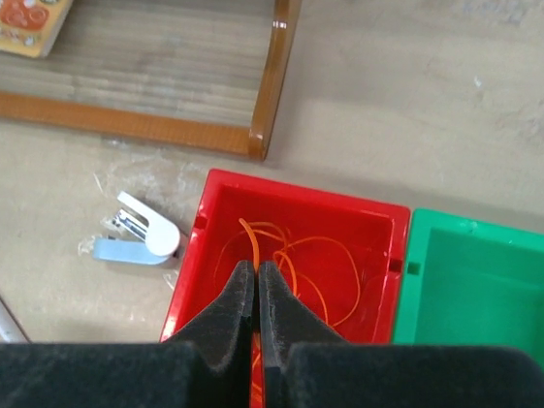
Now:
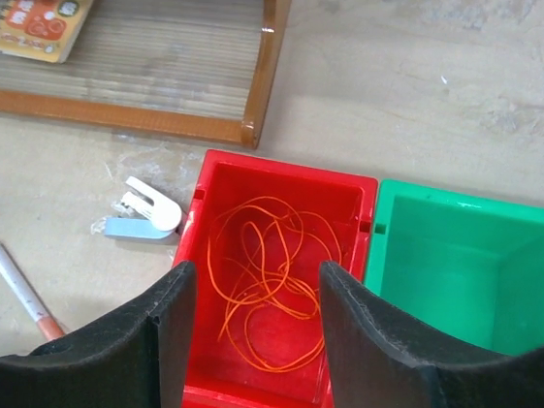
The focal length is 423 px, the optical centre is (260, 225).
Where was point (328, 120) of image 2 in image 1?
[345, 127]
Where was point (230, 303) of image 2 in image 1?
hidden
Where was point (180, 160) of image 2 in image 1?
[179, 171]
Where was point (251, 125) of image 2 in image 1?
[260, 135]
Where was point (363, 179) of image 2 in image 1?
[392, 208]
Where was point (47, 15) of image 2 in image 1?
[26, 1]
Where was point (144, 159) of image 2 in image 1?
[137, 169]
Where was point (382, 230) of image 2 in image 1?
[416, 269]
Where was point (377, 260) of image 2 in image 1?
[410, 306]
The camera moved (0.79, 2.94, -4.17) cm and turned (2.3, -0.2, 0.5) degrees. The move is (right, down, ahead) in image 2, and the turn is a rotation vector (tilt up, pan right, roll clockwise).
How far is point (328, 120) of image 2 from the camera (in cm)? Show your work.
Match in image 1: (345, 127)
Lens distortion: small
Without the rotation = (345, 127) rotated by (-2.3, 0.2, -0.5) degrees = (345, 144)
Disparity in y = 144 - 120 = 24 px
Pixels from centre = 144 - 225 = -81 px
Depth = (focal length · move down - pixels from centre · move ahead) / disparity = (423 · 2.94 - (-81) · (-4.17)) / 24 = (1243.62 - 337.77) / 24 = 905.85 / 24 = 37.7 cm
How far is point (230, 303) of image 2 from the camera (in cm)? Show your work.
Match in image 1: hidden, so can't triangulate
Estimated depth ≈ 33.6 cm
